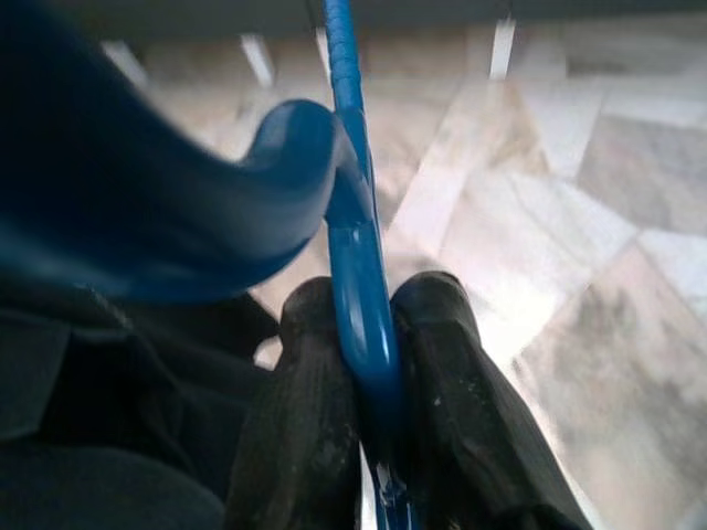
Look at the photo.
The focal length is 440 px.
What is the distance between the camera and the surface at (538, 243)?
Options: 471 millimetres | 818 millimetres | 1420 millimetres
818 millimetres
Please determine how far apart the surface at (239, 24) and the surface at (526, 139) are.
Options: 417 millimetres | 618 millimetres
618 millimetres
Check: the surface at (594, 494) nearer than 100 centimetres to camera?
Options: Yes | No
Yes
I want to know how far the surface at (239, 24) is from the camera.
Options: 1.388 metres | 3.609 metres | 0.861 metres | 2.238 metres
0.861 metres
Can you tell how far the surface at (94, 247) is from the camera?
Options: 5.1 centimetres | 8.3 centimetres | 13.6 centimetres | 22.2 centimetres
5.1 centimetres
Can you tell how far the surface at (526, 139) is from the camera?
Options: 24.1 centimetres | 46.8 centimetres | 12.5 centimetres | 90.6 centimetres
90.6 centimetres
